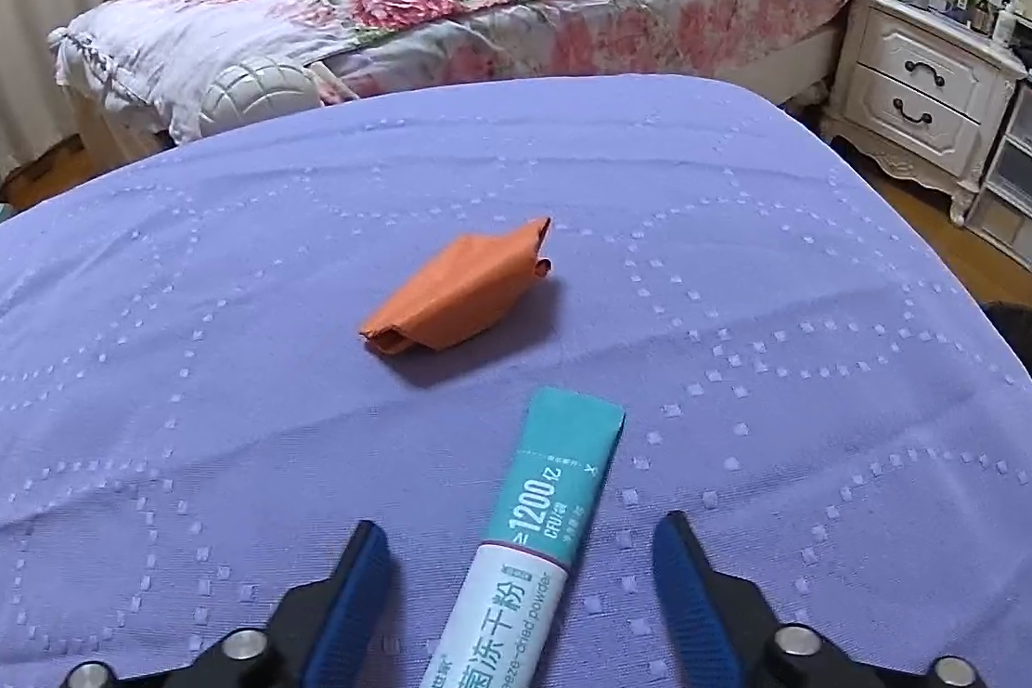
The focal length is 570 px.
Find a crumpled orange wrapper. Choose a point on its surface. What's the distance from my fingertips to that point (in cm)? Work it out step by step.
Where the fingertips would meet: pixel (518, 538), depth ≈ 13.1 cm
Crumpled orange wrapper: pixel (461, 301), depth ≈ 14.8 cm
Forward = object depth - fingertip depth = 14.8 - 13.1 = 1.7 cm
Right of the fingertips ≈ -1.5 cm
Down from the fingertips ≈ -5.8 cm
Straight-line distance = √(forward² + right² + down²) = √(1.7² + (-1.5)² + (-5.8)²) = 6.2 cm
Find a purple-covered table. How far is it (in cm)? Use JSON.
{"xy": [95, 417], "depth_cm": 14.6}
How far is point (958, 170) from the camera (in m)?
1.170
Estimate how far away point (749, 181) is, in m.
0.210
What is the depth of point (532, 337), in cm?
16.0
